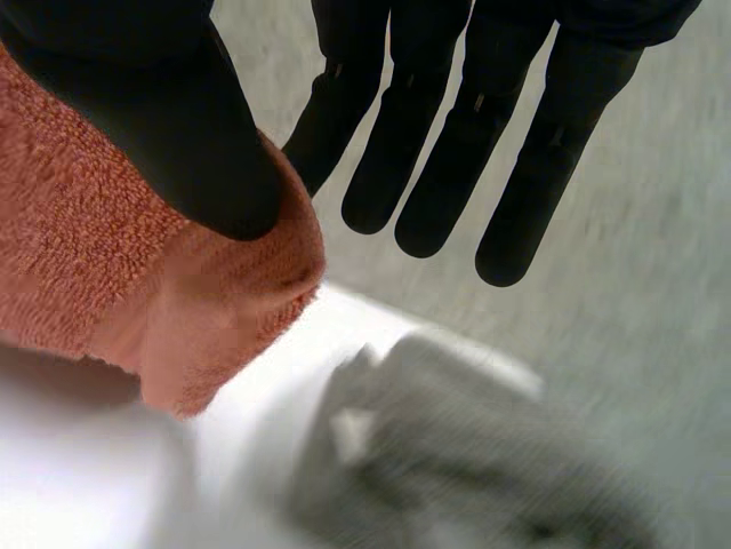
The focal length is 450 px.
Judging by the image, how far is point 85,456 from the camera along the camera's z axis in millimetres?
215

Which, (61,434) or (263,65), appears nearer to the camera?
(61,434)

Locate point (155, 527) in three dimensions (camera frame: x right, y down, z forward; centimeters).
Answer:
(-9.4, 11.8, 20.4)

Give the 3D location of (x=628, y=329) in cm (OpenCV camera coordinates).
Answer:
(39.5, 8.8, 66.1)

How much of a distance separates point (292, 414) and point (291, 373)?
2.10 inches

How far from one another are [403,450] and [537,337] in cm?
46.2

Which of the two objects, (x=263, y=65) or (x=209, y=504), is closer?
(x=209, y=504)

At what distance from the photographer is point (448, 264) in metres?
0.627

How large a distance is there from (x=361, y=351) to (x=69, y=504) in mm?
273

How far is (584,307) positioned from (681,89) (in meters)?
0.303

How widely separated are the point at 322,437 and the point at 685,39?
0.610 metres

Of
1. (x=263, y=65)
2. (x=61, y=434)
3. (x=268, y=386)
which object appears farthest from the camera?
(x=263, y=65)

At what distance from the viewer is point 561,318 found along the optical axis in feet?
2.150

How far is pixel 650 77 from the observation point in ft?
1.803

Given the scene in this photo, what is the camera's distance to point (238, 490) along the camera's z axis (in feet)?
0.781

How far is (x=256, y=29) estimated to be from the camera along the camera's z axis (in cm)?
54.2

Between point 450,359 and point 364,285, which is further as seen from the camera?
point 364,285

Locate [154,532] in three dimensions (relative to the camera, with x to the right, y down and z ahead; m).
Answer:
(-0.093, 0.118, 0.202)

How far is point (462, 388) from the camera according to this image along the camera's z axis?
33.8 centimetres

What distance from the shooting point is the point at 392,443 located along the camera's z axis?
0.274 meters

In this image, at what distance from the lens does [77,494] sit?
0.658 ft

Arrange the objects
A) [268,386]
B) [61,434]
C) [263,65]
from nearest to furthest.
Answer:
[61,434]
[268,386]
[263,65]

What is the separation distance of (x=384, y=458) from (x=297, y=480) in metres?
0.051
